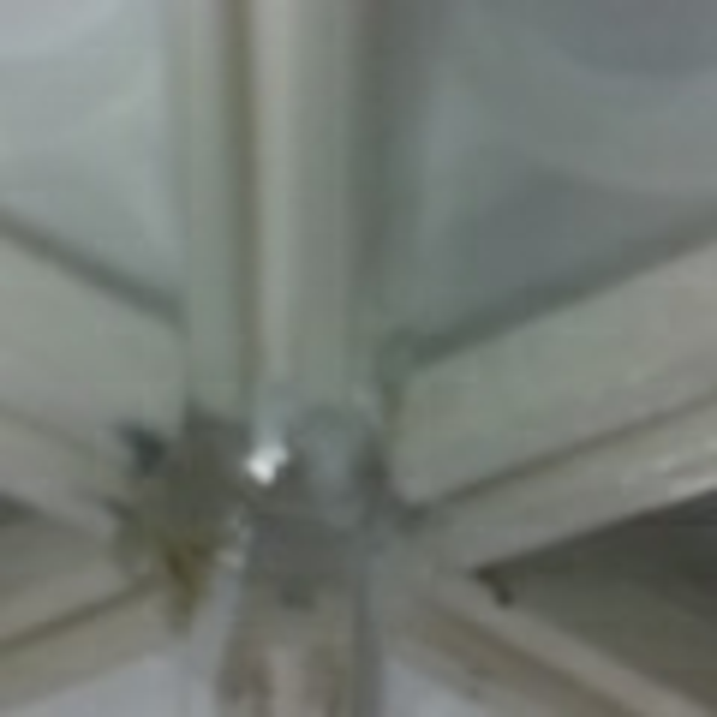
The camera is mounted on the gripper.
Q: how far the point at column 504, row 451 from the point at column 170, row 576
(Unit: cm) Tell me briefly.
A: Best guess: 2 centimetres.
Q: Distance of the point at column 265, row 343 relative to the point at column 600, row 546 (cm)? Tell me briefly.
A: Close to 3 centimetres.
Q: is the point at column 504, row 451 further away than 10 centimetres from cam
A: no
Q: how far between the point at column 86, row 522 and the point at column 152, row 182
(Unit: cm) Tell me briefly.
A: My estimate is 2 centimetres.
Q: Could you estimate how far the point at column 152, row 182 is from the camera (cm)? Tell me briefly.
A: Close to 5 centimetres.
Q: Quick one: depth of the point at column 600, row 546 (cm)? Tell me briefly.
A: 6 centimetres from the camera.
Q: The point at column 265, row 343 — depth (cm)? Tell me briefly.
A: Depth: 5 centimetres.
